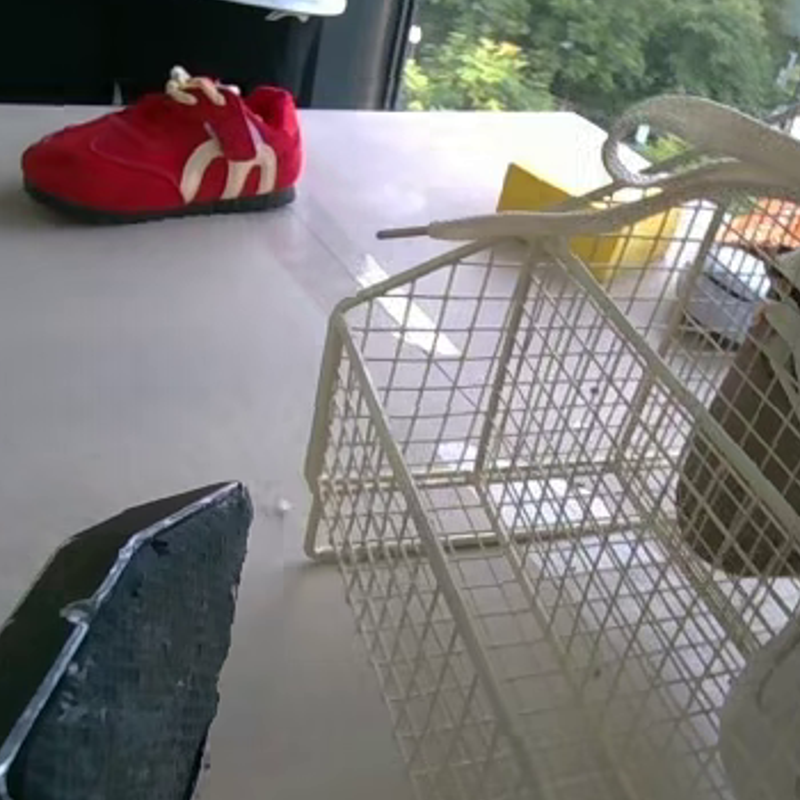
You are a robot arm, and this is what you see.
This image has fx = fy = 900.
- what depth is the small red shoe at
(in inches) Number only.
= 20
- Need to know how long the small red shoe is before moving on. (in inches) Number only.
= 6
